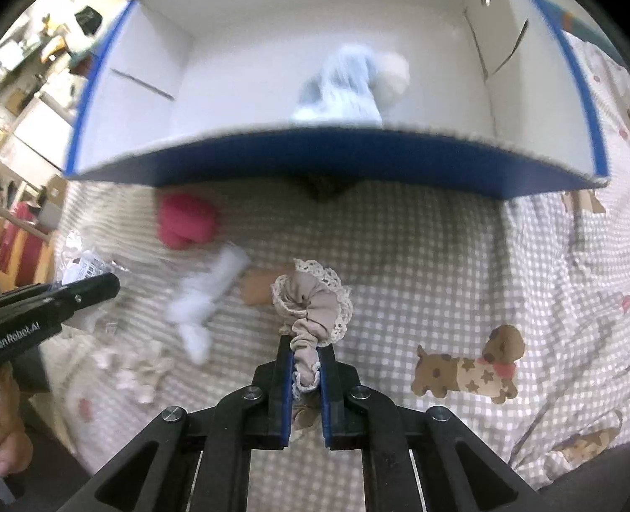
Which is closer to where the photo was taken from, the spot at (367, 436) or the spot at (311, 423)?

the spot at (367, 436)

What is the distance between the camera and the spot at (139, 382)?

around 12.8 cm

Tell me the distance between the spot at (353, 223) and the spot at (106, 421).

around 21.9 cm

Looking at this photo, would you say the spot at (315, 188) is nearer to the camera than the spot at (182, 108)?

yes

Taking depth into account, what's the distance between the spot at (182, 108) and the spot at (139, 382)?

around 24.3 cm

From this vantage point, how far off is the spot at (106, 421)?

around 10.5 cm

